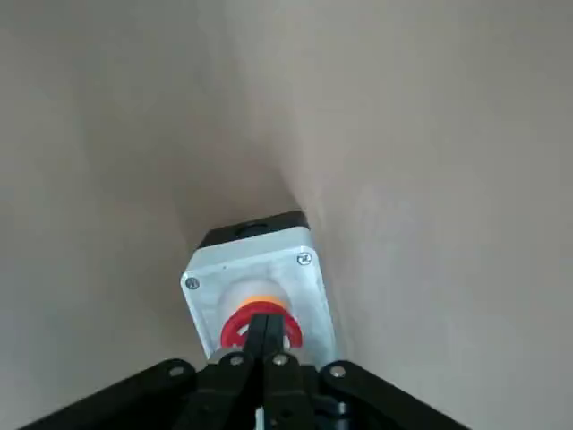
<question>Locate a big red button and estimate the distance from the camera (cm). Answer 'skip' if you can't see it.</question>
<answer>x=235, y=328, 16 cm</answer>
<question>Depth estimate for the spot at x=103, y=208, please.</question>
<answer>~23 cm</answer>
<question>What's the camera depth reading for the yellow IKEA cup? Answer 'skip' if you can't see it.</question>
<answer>skip</answer>
